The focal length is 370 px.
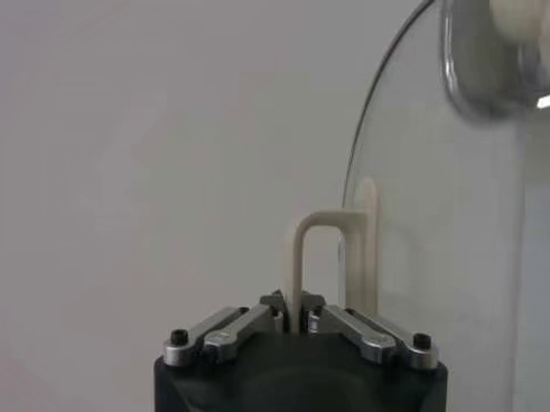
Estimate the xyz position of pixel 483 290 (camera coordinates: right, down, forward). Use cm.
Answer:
(29.3, 11.9, 51.4)

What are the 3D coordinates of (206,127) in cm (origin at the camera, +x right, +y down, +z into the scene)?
(-10.1, -11.7, 54.7)

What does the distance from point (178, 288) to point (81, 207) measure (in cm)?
18.9

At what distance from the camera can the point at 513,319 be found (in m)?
0.508

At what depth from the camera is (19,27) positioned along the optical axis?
56.7 cm

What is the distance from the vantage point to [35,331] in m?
0.526

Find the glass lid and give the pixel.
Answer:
[454, 224]

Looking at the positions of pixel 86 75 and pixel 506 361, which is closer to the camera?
pixel 506 361

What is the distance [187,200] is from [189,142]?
87mm

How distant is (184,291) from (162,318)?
0.160ft

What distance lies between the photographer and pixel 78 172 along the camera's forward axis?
1.801ft

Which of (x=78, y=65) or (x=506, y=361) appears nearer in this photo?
(x=506, y=361)

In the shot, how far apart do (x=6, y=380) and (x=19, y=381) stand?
1.9 centimetres

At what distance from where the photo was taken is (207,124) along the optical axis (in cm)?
54.8

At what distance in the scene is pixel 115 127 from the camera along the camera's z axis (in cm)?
55.5

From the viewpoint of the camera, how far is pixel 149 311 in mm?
528

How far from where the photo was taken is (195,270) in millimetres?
531
